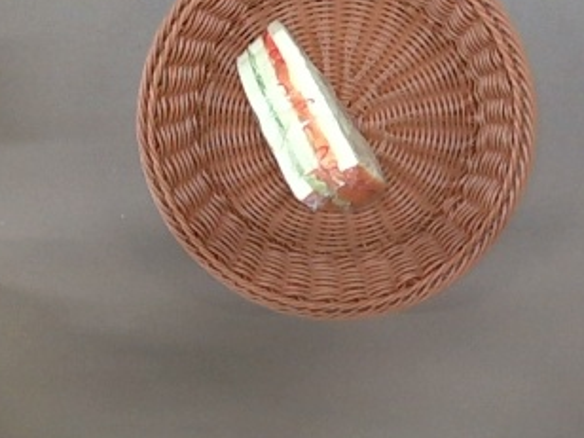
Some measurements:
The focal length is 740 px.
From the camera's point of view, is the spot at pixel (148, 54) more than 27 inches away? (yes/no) No
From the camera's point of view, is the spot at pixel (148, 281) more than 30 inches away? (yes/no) No
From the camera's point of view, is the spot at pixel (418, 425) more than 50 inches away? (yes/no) No
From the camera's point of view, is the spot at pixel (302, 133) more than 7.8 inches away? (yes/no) Yes
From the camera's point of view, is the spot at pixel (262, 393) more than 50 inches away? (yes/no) No
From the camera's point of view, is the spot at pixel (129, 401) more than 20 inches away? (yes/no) Yes
